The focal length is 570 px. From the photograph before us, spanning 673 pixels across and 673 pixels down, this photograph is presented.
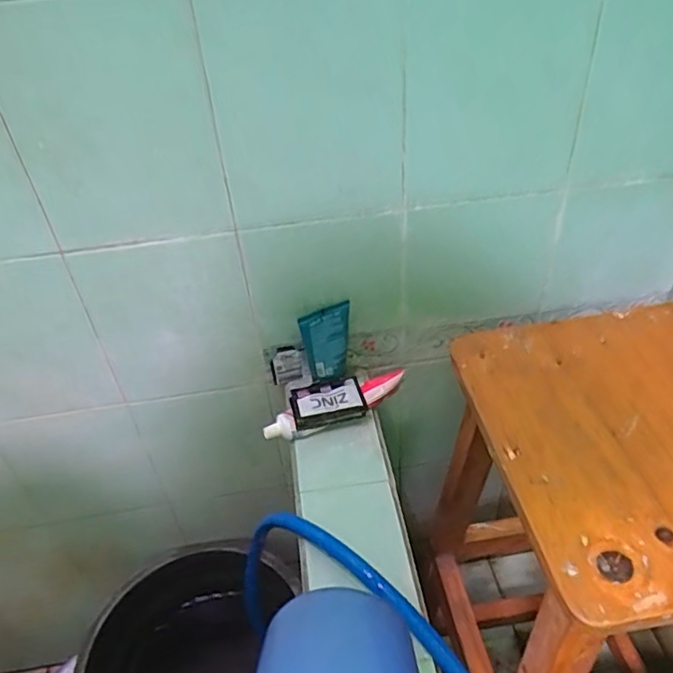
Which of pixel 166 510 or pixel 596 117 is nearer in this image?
pixel 596 117

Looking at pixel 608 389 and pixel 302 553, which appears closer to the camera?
pixel 608 389

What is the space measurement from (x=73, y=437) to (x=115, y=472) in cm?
9.6

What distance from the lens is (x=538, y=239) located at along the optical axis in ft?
2.437

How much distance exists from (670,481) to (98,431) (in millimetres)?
747

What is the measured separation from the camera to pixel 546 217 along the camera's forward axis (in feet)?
2.368

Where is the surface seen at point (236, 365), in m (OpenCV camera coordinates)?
(-0.141, 0.042, 0.804)

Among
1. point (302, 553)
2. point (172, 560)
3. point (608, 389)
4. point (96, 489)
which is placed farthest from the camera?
point (172, 560)

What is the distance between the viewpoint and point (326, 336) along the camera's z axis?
738mm

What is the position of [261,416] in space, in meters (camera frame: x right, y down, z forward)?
(-0.114, 0.122, 0.865)

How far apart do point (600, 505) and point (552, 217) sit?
41.7 cm

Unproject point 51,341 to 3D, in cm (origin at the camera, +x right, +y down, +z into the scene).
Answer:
(-37.7, 0.6, 75.0)

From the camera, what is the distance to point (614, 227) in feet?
2.460

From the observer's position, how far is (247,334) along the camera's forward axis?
0.772 m

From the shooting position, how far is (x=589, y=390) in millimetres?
514

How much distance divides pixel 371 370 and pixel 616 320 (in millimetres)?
351

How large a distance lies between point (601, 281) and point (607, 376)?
0.319 metres

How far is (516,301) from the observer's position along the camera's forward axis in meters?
0.801

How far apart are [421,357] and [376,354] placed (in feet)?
0.230

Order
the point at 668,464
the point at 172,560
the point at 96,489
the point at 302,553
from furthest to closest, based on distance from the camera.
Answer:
the point at 172,560
the point at 96,489
the point at 302,553
the point at 668,464

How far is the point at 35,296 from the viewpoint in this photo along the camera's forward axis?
2.301ft

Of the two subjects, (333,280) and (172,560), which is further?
(172,560)

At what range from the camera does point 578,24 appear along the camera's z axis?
0.588m
